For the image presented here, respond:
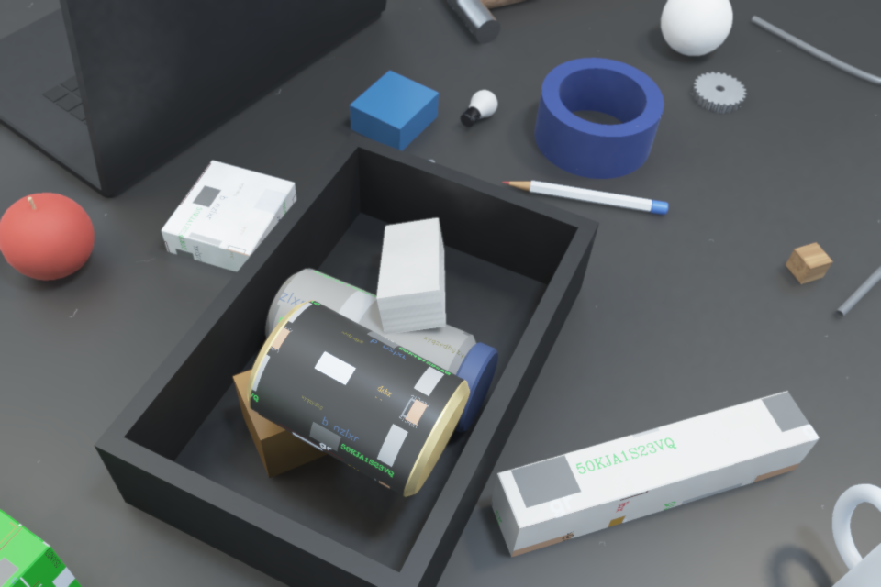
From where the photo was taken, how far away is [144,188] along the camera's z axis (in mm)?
725

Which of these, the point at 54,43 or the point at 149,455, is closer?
the point at 149,455

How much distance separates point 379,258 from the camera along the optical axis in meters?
0.686

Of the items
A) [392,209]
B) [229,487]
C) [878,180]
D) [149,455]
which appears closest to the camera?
[149,455]

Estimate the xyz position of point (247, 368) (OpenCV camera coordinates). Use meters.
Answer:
(-0.136, 0.053, 0.617)

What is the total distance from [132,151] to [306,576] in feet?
1.236

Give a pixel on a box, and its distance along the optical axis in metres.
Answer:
(228,215), 0.675 metres

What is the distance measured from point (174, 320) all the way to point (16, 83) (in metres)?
0.309

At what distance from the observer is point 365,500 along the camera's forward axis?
56.0 cm

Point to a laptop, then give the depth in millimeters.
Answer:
[156,74], 657 millimeters

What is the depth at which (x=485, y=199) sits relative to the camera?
0.639 meters

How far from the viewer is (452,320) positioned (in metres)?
0.651

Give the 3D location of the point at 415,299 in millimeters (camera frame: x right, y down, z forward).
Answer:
(-16, 4, 551)

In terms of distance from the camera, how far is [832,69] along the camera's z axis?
869mm

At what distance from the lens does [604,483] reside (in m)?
0.529

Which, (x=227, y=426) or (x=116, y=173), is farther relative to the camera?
(x=116, y=173)

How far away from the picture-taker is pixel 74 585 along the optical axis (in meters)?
0.479

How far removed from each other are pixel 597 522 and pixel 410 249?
0.220 m

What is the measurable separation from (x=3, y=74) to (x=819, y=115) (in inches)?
29.63
